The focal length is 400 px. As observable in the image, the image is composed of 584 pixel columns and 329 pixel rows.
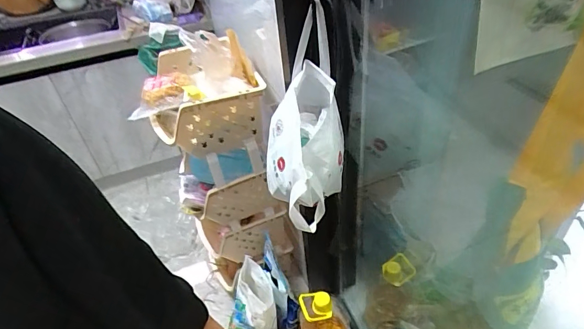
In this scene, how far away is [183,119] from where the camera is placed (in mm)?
1005

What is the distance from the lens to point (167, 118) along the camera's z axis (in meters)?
1.11

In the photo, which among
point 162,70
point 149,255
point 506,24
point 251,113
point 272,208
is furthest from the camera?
point 272,208

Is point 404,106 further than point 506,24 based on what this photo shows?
Yes

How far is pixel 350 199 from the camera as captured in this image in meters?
1.12

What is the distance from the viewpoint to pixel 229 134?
1101 millimetres

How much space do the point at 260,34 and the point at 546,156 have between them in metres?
0.90

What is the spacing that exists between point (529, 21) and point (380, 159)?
0.42 metres

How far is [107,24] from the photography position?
66.08 inches

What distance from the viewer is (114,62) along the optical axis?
163.4cm

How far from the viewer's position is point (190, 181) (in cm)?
134.0

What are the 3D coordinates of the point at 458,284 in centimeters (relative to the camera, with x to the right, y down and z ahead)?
(63.2, 45.3, 147.4)

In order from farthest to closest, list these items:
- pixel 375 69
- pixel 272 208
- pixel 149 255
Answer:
1. pixel 272 208
2. pixel 375 69
3. pixel 149 255

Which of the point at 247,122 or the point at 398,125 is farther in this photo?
the point at 247,122

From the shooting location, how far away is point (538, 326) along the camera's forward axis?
1.44 m

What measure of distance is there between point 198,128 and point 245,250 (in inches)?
21.58

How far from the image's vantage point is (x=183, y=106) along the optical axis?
0.99 meters

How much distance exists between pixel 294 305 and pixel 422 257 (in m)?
0.47

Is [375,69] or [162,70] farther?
[162,70]

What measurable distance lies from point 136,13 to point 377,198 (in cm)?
122.1

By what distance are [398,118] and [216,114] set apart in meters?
0.46

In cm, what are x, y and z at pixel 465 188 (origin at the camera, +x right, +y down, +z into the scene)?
(70.4, 9.8, 157.8)

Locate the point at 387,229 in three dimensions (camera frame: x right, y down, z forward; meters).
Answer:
(0.333, 0.224, 1.361)
